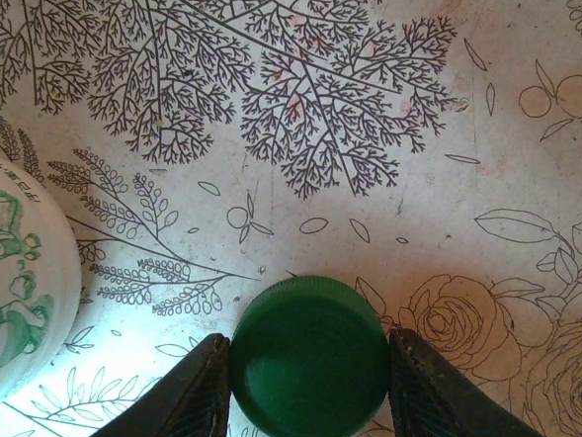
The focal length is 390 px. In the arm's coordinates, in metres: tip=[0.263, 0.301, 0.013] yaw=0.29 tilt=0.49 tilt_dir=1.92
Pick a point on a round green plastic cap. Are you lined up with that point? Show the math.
Round green plastic cap: pixel (310, 346)
Where the gripper would land: (309, 350)
Gap right in the image ~ 0.000 m
Gap up in the image ~ 0.003 m
Image right, in the arm's axes = (cos(yaw), sin(yaw)) = (cos(0.29), sin(0.29)) = (0.958, 0.286)
Image up, in the arm's axes = (-sin(yaw), cos(yaw)) = (-0.286, 0.958)
Move = gap right * image right + gap up * image up = 0.000 * (0.958, 0.286) + 0.003 * (-0.286, 0.958) = (-0.001, 0.003) m
Goal = tip + move = (0.263, 0.301) + (-0.001, 0.003) = (0.262, 0.304) m
Length of the move = sqrt((-0.001)**2 + 0.003**2) = 0.003 m
Lined up (within 0.02 m)? 0.003 < 0.02, so yes
